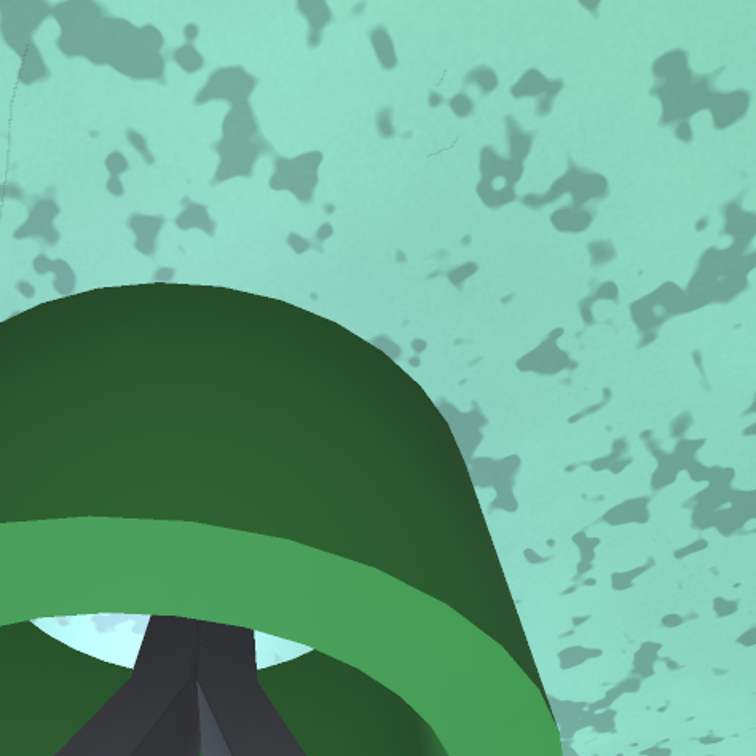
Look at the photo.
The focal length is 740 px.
For pixel (x=530, y=456), what's the left/right correction for the gripper? Roughly is fine.
0.05 meters to the right
Looking at the gripper, is pixel (x=337, y=238) off to its left or its right?
Right
From the tips of the fingers, how far forward along the approach axis is pixel (x=622, y=353)? Roughly is fine.
0.02 meters
Tell me the sideways distance I'd have to cover to line up with pixel (x=622, y=353). Roughly is fine.
0.06 meters to the right
Give me the fingertip distance to the roll of tape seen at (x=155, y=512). Roughly is fine.
0.05 meters
In the direction the gripper is pointing, how far off is pixel (x=337, y=238)? Roughly is fine.
0.02 meters
